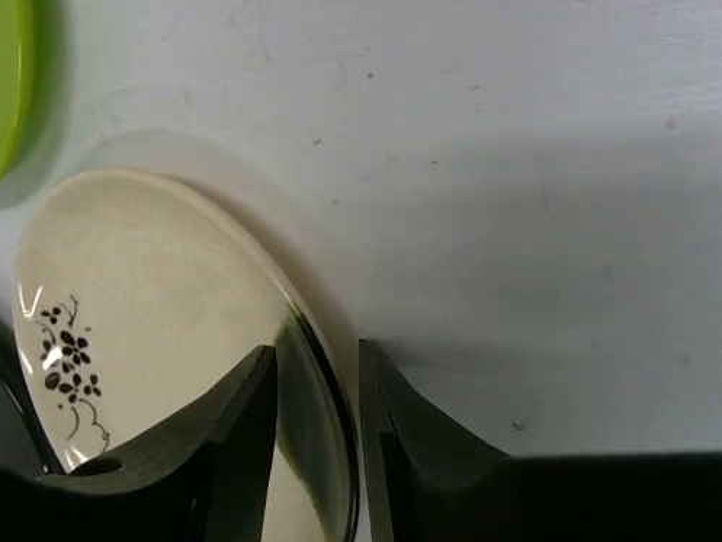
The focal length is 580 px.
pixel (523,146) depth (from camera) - 11.6 cm.
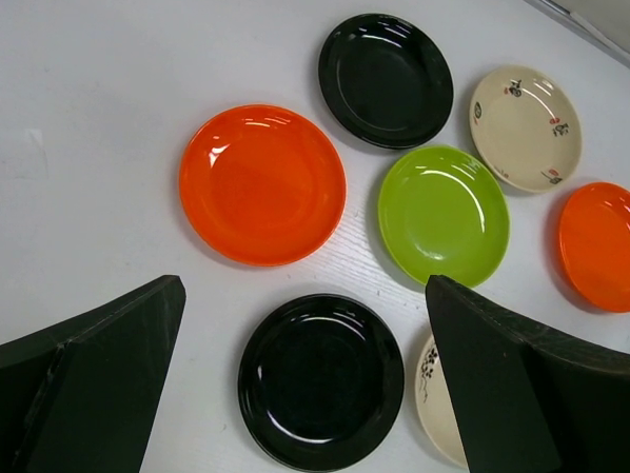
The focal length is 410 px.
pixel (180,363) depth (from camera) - 34.4 cm.
